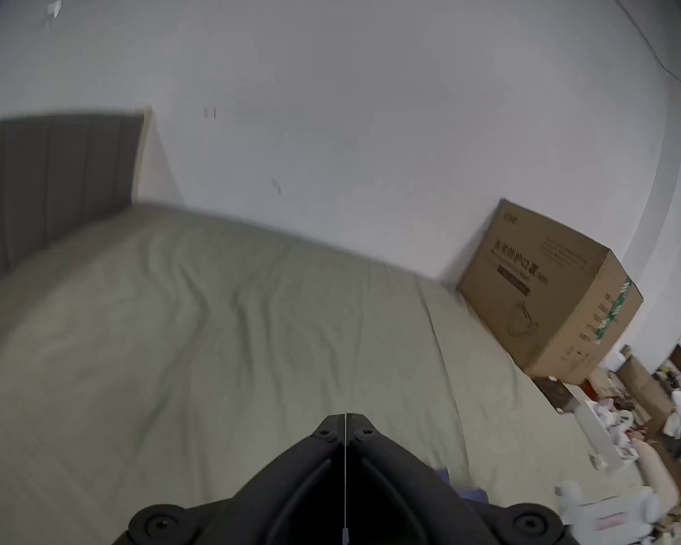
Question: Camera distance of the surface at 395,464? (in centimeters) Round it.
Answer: That's 6 centimeters.

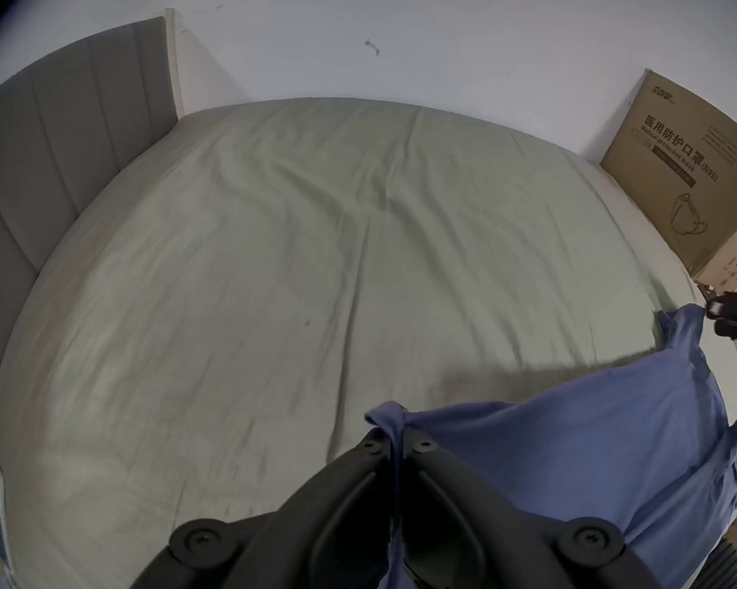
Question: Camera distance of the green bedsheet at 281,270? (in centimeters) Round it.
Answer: That's 26 centimeters.

